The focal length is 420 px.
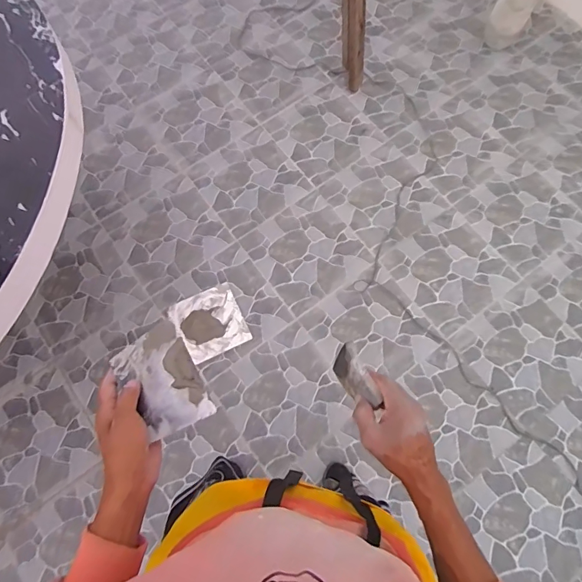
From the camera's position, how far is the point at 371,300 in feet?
5.031

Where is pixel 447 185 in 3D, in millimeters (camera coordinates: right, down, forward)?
(627, -420, 1661)

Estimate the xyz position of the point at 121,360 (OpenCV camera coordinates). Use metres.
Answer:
(-0.213, 0.087, 0.520)

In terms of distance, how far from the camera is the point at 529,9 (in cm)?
170.3

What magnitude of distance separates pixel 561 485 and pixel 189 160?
1774 mm

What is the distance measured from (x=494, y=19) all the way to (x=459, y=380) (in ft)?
4.975

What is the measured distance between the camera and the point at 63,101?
92.8 cm

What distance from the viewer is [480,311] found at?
1.519 metres

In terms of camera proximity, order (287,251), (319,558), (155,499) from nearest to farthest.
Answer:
(319,558)
(155,499)
(287,251)

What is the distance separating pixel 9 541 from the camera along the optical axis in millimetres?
1252

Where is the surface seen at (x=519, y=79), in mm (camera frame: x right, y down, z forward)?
(962, -890, 1750)

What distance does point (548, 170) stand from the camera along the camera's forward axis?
65.48 inches

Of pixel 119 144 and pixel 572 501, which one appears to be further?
pixel 119 144

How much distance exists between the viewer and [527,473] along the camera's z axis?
1376 millimetres

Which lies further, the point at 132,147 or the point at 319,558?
the point at 132,147

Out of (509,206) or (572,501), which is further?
(509,206)

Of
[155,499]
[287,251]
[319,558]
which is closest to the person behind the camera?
[319,558]

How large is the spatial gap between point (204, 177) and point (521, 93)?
136.2 cm

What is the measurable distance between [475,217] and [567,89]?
70.9 cm

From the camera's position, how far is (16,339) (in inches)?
55.42

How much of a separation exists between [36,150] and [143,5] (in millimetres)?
1466

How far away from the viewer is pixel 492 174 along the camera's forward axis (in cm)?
166.8

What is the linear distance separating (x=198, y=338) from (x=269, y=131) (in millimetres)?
913
